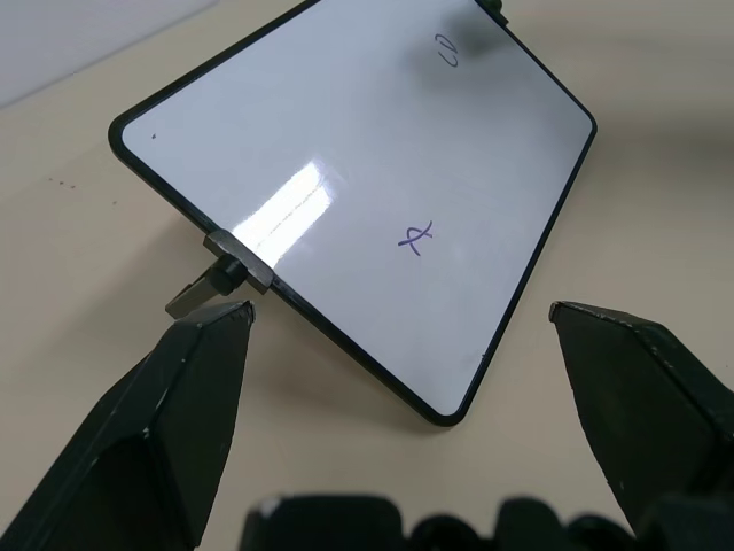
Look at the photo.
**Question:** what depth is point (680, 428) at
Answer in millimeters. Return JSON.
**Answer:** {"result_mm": 64}

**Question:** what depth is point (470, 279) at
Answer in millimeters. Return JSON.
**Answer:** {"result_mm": 237}

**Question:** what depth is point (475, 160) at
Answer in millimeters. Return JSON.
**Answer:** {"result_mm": 269}

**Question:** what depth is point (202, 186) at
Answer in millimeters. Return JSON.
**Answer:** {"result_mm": 186}

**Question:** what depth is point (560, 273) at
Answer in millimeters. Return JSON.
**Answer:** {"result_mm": 265}

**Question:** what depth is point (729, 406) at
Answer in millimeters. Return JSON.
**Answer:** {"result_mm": 61}

